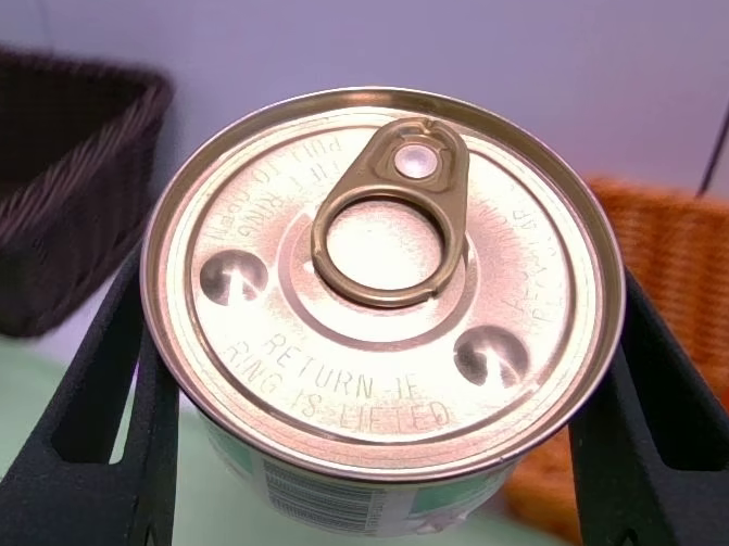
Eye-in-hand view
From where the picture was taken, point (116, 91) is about 44.1 cm away.
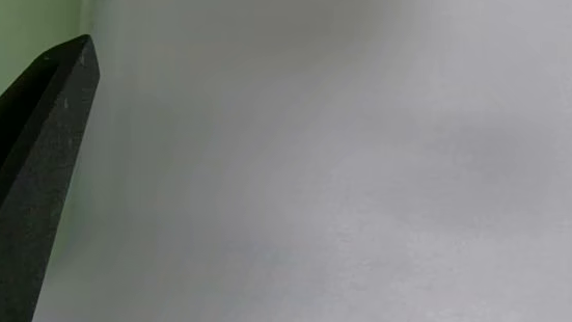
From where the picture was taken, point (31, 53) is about 24.2 cm away.
